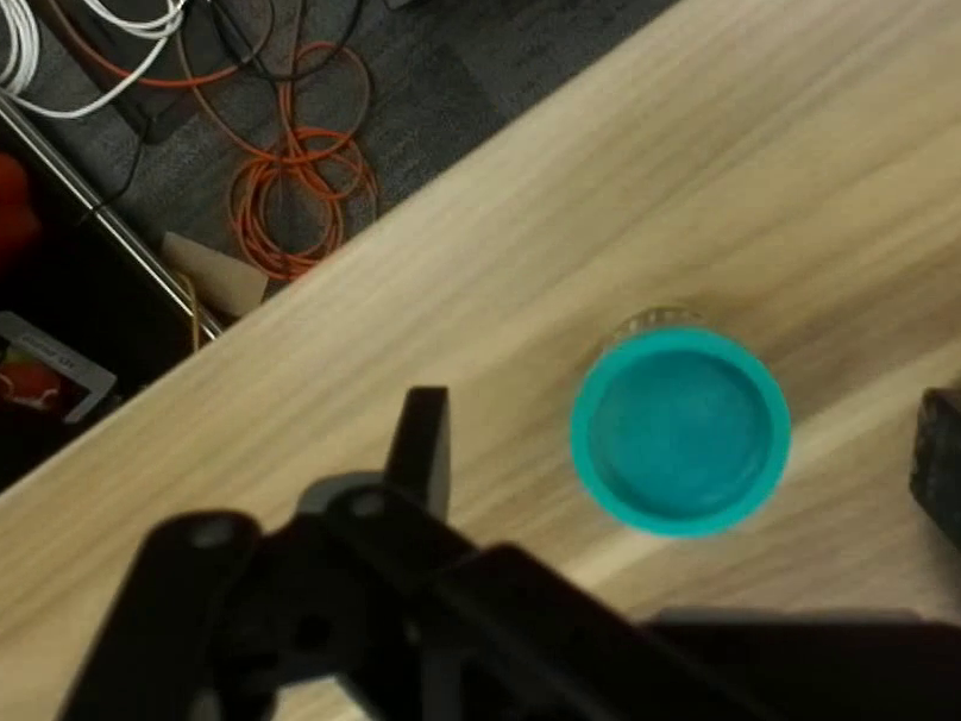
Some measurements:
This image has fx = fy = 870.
Input: need width of the teal-lidded container @ column 683, row 431
I need it in millimeters. Leave out the unit.
Output: 51
Input: Checking: how far is the teal-lidded container @ column 683, row 431 from my camera right now in millimeters? Leave out the unit.
Output: 208
